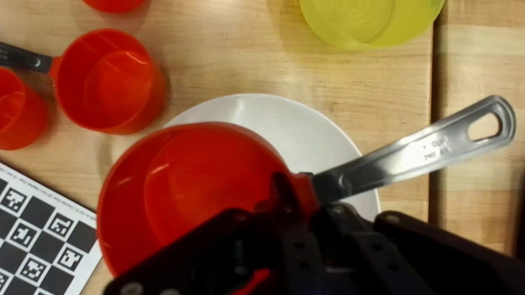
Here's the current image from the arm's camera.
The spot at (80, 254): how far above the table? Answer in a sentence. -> Its height is 0.0 cm.
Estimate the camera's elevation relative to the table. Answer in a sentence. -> The camera is at 28.6 cm.
